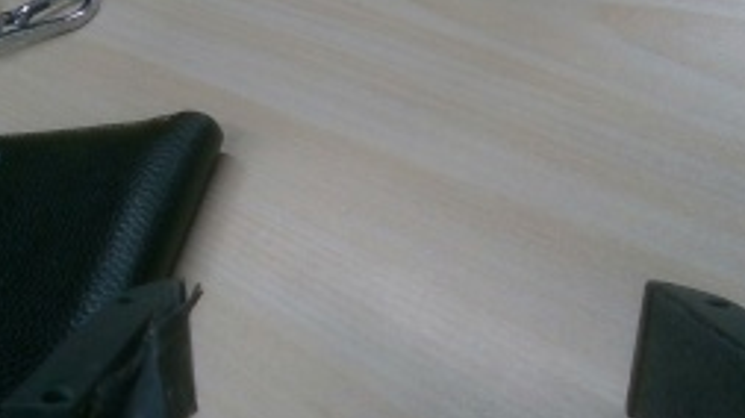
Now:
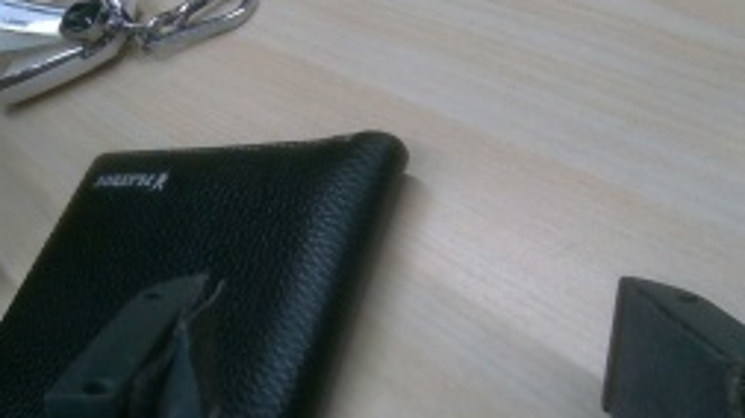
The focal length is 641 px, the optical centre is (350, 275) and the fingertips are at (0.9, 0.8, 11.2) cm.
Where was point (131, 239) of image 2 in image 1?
out of view
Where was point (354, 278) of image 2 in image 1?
[171, 239]
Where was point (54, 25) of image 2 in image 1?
out of view
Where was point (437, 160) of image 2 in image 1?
[249, 139]
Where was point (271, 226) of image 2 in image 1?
[96, 197]
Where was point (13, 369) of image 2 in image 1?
out of view
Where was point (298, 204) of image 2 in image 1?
[122, 177]
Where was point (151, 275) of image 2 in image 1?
out of view
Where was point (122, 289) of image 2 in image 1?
out of view
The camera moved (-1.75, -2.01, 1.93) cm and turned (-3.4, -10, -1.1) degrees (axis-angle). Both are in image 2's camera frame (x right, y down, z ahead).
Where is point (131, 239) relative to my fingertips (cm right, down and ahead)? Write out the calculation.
Same point in image 1: out of view, so can't triangulate
Depth: about 17.9 cm
Right of the camera = (x - centre x) * depth / focal length = (131 - 350) * 17.9 / 641 = -6.1 cm
Down from the camera = (y - centre y) * depth / focal length = (239 - 275) * 17.9 / 641 = -1.0 cm
From the fingertips = (right, down, depth) - fingertips = (-6.1, -1.0, 17.9) - (0.9, 0.8, 11.2) = (-7.0, -1.8, 6.7) cm
Would the fingertips close on that exact spot? no
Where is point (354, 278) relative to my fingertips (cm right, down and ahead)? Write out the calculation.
Same point in image 1: (171, 239)
Lens distortion: small
With the camera's turn undone = (171, 239) rotated by (3.4, 10, 1.1) degrees = (288, 200)
Disparity in y = 200 - 278 = -78 px
Pixels from centre = 200 - 275 = -75 px
Depth = (focal length * move down - pixels from centre * move ahead) / disparity = (641 * (-2.01) - (-75) * 1.93) / (-78) = (-1288.41 - (-144.75)) / (-78) = -1143.66 / (-78) = 14.7 cm
Right of the camera = (x - centre x) * depth / focal length = (354 - 350) * 14.7 / 641 = 0.1 cm
Down from the camera = (y - centre y) * depth / focal length = (278 - 275) * 14.7 / 641 = 0.1 cm
From the fingertips = (right, down, depth) - fingertips = (0.1, 0.1, 14.7) - (0.9, 0.8, 11.2) = (-0.8, -0.7, 3.5) cm
Would the fingertips close on that exact spot? no
